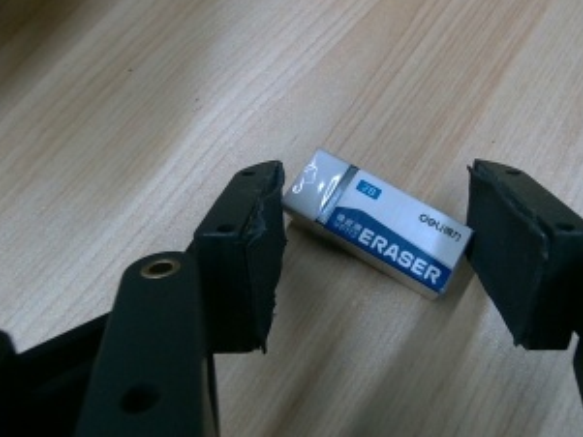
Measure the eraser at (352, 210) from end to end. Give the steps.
Real size ≈ 4.0 cm
Edges: (297, 180), (455, 266)
Size in pixels = sqrt((455 - 297)^2 + (266 - 180)^2) = 180 px
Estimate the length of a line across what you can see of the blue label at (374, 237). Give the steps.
Real size ≈ 2.9 cm
Edges: (332, 213), (445, 280)
Size in pixels = sqrt((445 - 332)^2 + (280 - 213)^2) = 131 px
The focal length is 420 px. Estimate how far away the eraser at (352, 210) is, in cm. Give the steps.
Distance = focal length * real size / size in pixels = 420 * 4.0 / 180 = 9.3 cm
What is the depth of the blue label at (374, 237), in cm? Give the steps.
Distance = focal length * real size / size in pixels = 420 * 2.9 / 131 = 9.3 cm
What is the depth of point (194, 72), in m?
0.12
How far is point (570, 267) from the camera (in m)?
0.07
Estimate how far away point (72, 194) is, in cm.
11.0
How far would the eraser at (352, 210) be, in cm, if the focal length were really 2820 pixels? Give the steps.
Distance = focal length * real size / size in pixels = 2820 * 4.0 / 180 = 62.7 cm
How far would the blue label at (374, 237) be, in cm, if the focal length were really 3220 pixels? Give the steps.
Distance = focal length * real size / size in pixels = 3220 * 2.9 / 131 = 71.3 cm
